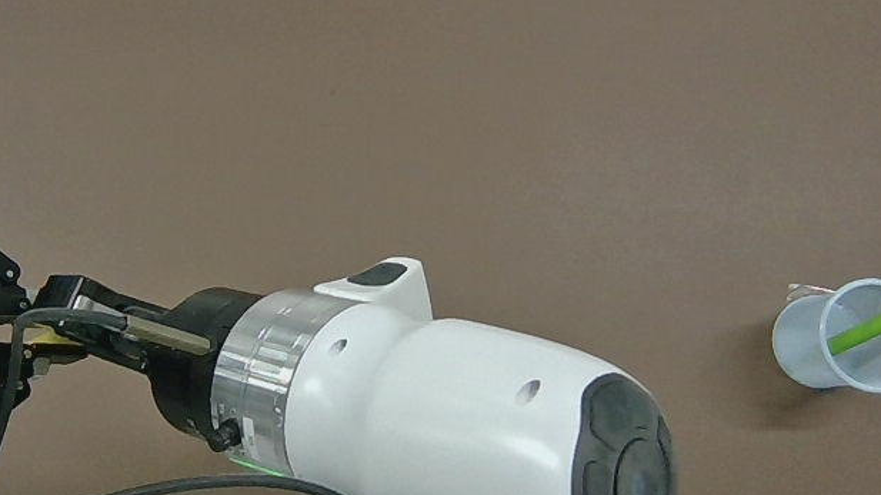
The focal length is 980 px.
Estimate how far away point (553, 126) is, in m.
0.906
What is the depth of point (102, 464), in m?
0.853
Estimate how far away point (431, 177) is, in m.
0.901
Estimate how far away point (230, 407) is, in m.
0.417
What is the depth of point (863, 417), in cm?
86.4
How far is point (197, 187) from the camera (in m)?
0.895
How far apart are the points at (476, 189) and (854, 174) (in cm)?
34.7
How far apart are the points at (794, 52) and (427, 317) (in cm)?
62.8
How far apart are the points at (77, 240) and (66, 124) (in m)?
0.108
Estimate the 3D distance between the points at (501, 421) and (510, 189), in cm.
58.8
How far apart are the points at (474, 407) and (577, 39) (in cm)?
67.0
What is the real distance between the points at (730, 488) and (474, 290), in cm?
28.1
